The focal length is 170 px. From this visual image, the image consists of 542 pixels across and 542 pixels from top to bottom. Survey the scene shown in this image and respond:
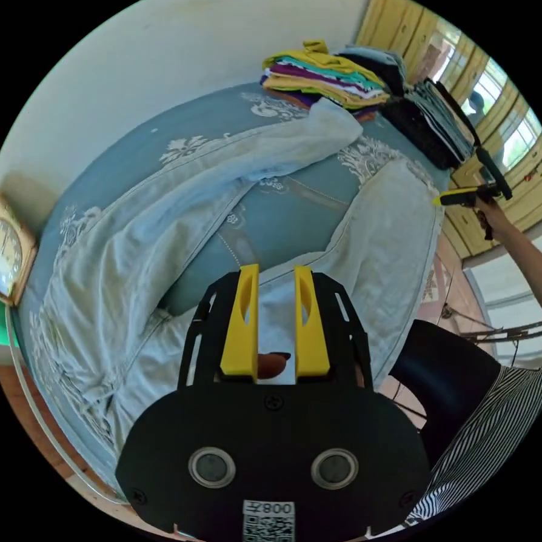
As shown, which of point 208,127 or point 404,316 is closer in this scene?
point 404,316

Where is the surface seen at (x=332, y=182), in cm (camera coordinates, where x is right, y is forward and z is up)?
(16.0, 39.4, 23.1)

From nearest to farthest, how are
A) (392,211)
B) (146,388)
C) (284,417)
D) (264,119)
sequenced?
(284,417), (146,388), (392,211), (264,119)

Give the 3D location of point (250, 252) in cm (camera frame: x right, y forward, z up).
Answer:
(-4.0, 32.5, 3.6)

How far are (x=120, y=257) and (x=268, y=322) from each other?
1.195 feet

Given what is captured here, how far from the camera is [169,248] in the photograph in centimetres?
31.1

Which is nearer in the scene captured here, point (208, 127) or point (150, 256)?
point (150, 256)

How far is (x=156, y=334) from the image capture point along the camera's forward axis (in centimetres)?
23.5

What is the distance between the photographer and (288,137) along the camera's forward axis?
436 millimetres

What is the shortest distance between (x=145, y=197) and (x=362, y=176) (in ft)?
1.974

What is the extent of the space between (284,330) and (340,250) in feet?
0.611

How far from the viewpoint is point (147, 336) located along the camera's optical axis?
228mm

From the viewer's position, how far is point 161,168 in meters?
0.371

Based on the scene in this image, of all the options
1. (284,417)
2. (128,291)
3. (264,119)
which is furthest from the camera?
(264,119)

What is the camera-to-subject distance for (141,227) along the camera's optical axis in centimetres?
32.4

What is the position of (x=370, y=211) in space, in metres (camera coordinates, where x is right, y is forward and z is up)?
(0.238, 0.354, 0.144)

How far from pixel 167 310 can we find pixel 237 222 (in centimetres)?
22.3

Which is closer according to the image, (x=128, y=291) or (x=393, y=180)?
(x=128, y=291)

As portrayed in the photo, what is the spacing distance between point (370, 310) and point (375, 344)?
0.067 m

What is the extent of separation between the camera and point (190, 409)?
4.3 centimetres

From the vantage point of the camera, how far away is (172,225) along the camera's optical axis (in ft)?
1.090

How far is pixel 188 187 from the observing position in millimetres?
337

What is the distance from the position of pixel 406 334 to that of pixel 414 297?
0.289ft
